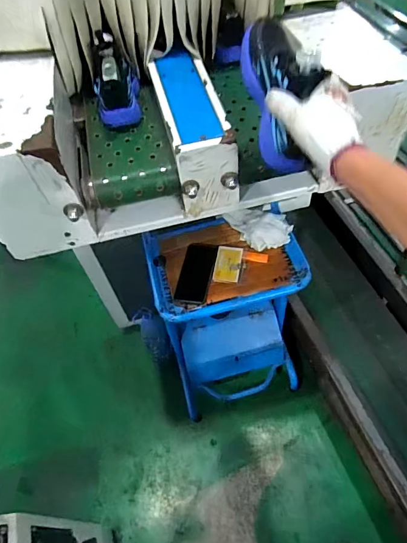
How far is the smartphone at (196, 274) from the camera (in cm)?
91.2
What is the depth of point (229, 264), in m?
0.91
